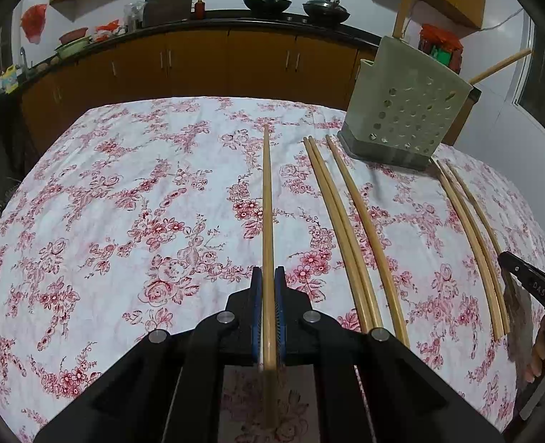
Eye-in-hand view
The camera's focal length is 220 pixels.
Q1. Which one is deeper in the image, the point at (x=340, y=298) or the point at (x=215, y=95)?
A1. the point at (x=215, y=95)

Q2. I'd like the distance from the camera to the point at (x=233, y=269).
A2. 13.0 centimeters

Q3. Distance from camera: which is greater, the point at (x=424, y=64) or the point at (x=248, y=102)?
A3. the point at (x=248, y=102)

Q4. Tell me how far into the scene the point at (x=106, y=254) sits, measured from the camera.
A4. 12.0 centimeters

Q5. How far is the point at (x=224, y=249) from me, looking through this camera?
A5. 13.8 centimeters

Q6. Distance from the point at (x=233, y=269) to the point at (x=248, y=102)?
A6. 25.7 centimeters

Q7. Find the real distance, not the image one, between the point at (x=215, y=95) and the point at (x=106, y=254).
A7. 134.5 centimeters

